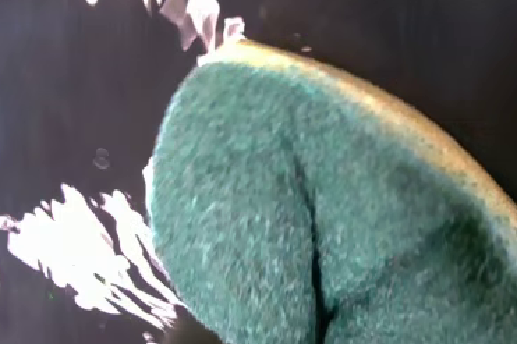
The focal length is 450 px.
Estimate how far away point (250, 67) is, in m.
0.08
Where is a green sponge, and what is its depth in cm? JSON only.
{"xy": [356, 258], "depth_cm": 8.1}
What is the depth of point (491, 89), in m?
0.09
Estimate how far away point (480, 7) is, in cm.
8.1
